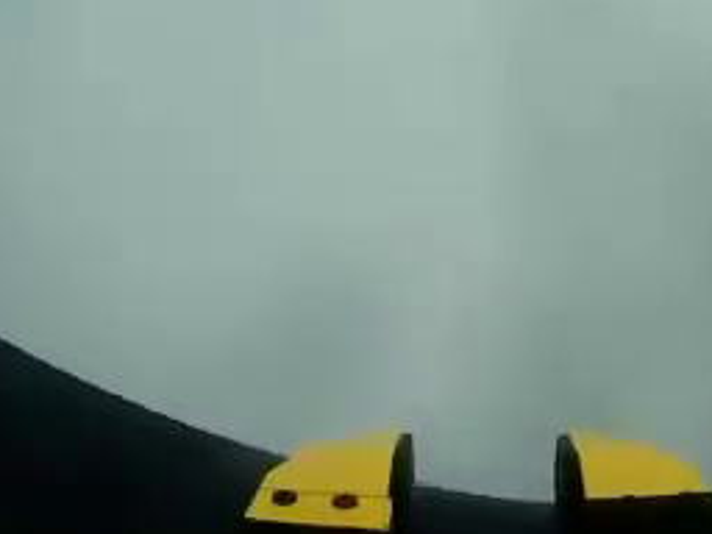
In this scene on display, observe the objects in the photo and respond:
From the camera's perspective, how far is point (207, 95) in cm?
61.2

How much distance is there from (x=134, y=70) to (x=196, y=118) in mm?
90

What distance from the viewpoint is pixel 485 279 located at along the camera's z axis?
67.7 cm

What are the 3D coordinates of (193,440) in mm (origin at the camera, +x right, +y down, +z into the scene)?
(-157, 164, 524)

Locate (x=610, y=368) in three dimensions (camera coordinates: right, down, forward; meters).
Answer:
(0.325, 0.142, 0.714)

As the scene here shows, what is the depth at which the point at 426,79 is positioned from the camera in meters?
0.68

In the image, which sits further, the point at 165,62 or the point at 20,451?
the point at 165,62

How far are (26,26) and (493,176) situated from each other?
1.937ft

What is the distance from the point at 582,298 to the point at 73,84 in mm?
659

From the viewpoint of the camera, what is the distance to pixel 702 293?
30.03 inches

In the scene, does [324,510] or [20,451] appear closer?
[324,510]

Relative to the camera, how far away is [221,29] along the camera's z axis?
0.62m

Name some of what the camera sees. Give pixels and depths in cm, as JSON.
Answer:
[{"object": "black table", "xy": [90, 424], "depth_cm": 43.0}, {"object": "plain white wall", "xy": [424, 62], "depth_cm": 67.7}]

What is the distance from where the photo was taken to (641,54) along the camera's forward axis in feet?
2.51

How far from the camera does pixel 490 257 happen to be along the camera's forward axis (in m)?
0.68

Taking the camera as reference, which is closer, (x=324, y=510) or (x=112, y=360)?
(x=324, y=510)

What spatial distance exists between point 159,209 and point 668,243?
0.67 metres

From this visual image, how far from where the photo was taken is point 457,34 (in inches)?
27.13
